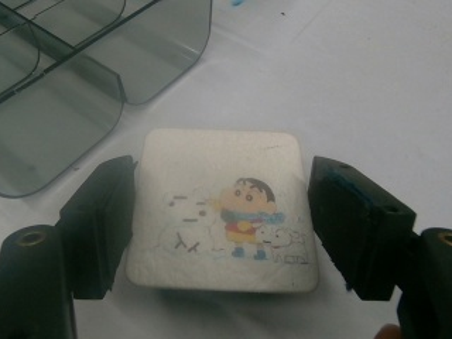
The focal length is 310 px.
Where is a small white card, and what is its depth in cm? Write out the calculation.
Position in the image: (223, 238)
Edges: (135, 207), (309, 213)
Span in the image = √((309 - 135)² + (213 - 207)²) = 174 px
Real span ≈ 5.0 cm
Distance from the camera = focal length · real span / span in the image = 310 · 5.0 / 174 = 8.9 cm
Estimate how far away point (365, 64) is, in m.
0.161
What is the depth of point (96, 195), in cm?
7.2
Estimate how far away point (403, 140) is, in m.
0.134
